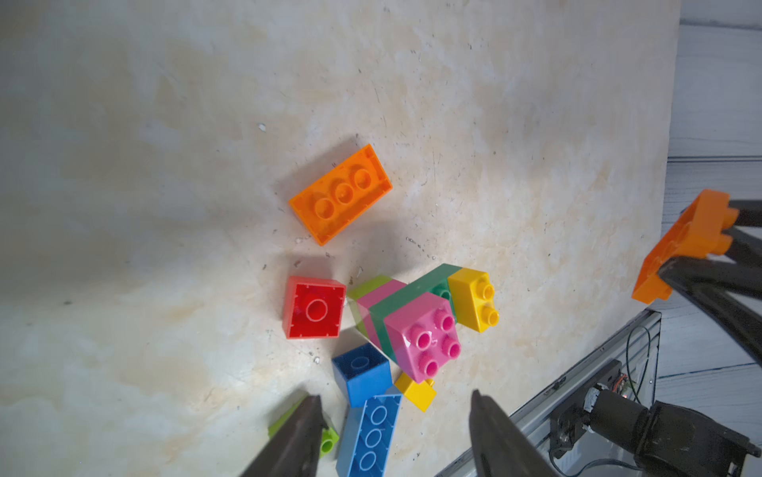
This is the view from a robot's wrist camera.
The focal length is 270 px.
Q: Determine the length of the orange brick at (342,194). I need it in inches. Format: JSON
A: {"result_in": 2.5}
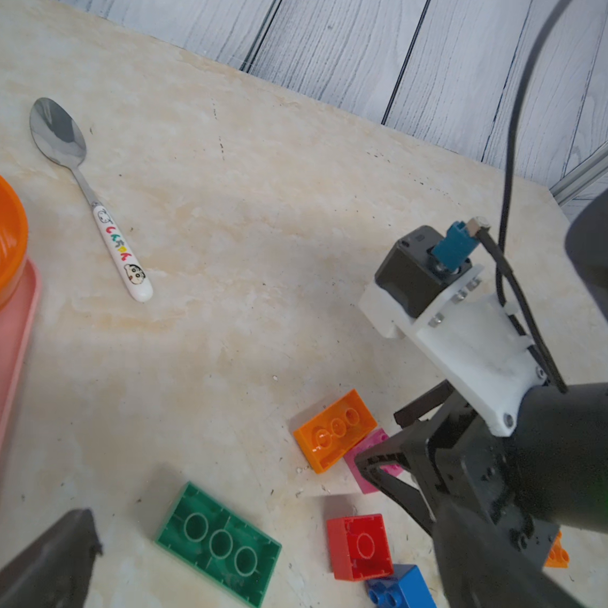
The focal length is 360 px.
Q: Determine the length of the green brick. I need it in inches. Format: JSON
A: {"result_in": 2.5}
